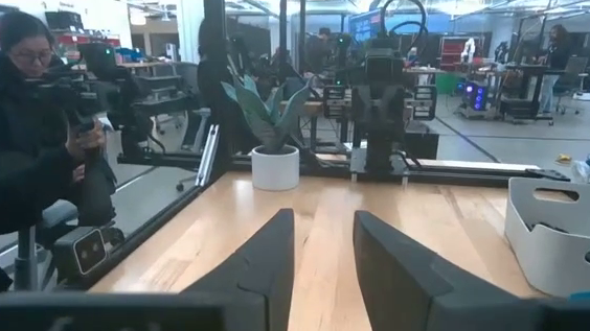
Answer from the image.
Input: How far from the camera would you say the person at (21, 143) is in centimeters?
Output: Approximately 124.6 cm
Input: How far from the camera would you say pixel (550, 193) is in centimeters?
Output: Approximately 53.5 cm
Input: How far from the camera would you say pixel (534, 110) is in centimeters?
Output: Approximately 493.4 cm
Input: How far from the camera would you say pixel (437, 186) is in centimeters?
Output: Approximately 71.4 cm
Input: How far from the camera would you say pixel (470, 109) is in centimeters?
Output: Approximately 499.8 cm
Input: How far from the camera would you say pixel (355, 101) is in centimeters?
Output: Approximately 57.7 cm
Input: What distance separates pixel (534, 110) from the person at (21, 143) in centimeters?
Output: Approximately 586.4 cm
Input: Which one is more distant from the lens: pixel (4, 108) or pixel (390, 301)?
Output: Pixel (4, 108)
